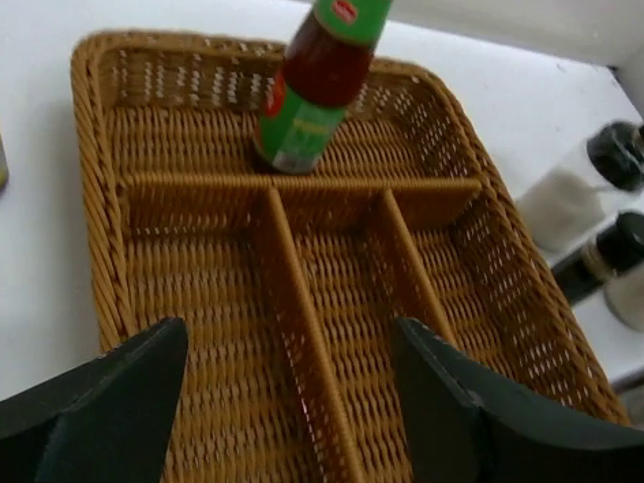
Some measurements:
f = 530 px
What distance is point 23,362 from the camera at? about 27 cm
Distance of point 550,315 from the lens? about 36 cm
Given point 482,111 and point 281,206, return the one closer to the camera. point 281,206
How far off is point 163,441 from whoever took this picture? about 13 cm
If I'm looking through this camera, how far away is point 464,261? about 42 cm
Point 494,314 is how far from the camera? about 40 cm
